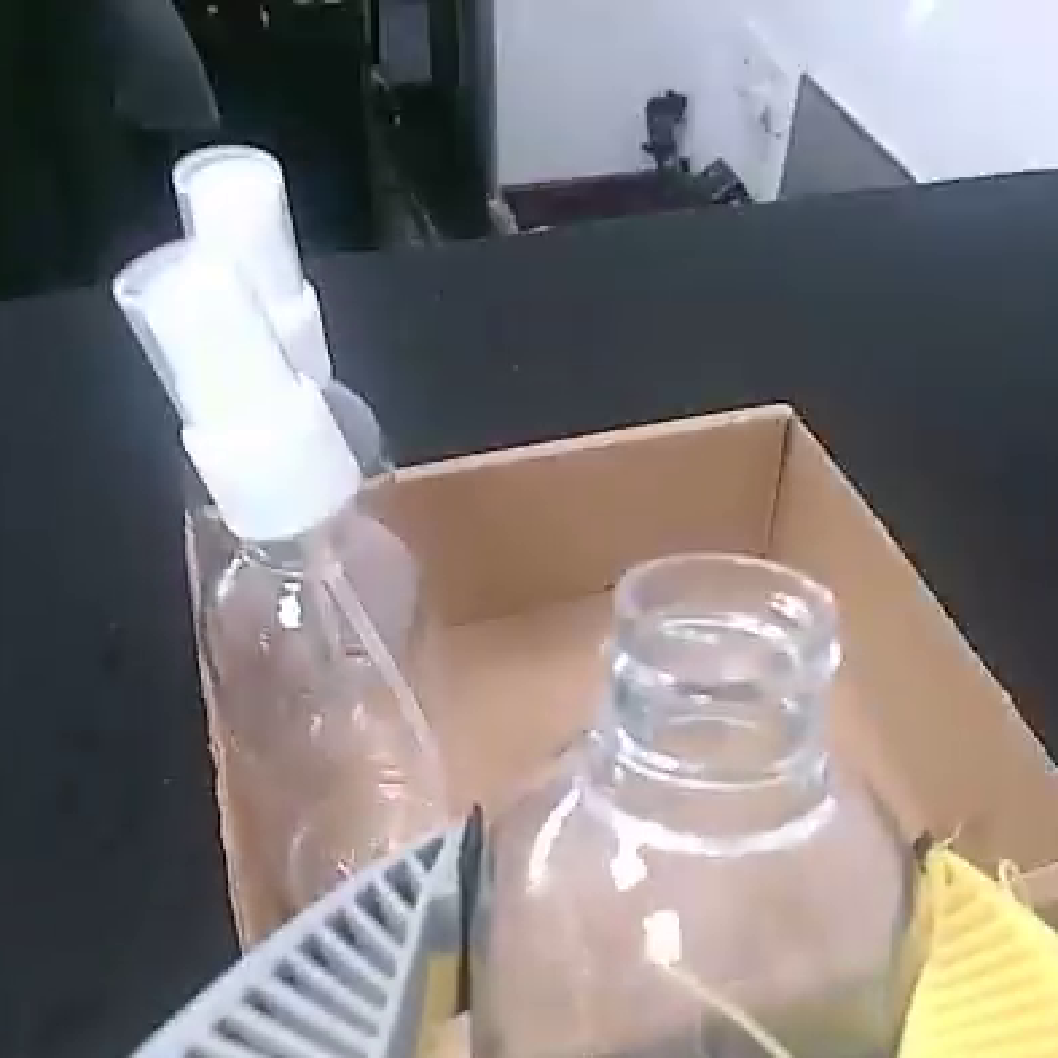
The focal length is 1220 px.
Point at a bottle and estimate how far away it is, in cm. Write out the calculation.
Pixel: (696, 884)
Edge pixels: (476, 922), (906, 922)
Apparent size = 906 − 476 = 430 px
True size ≈ 3.9 cm
Depth = focal length × true size / apparent size = 1220 × 3.9 / 430 = 11.1 cm
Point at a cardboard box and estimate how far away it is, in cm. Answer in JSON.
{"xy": [524, 535], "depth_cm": 38.6}
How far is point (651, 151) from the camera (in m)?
1.899
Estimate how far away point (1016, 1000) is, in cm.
9.9
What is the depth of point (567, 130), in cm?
189.9
